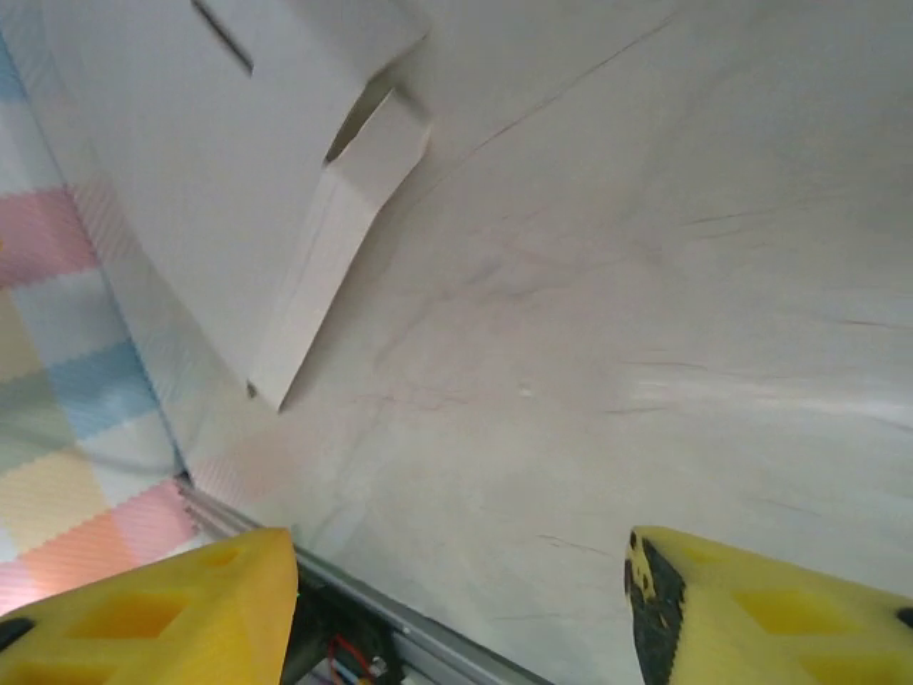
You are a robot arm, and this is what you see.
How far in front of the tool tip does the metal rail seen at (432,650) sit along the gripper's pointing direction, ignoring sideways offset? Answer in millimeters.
Roughly 165mm ahead of the tips.

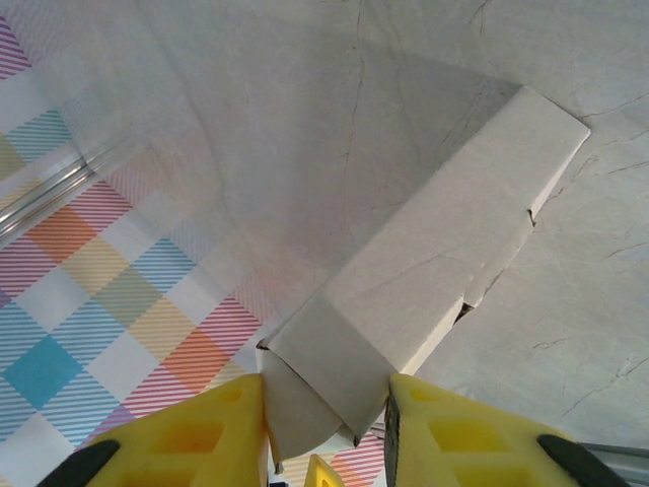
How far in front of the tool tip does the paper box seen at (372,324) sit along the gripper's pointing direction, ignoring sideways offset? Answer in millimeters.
Roughly 14mm ahead of the tips.

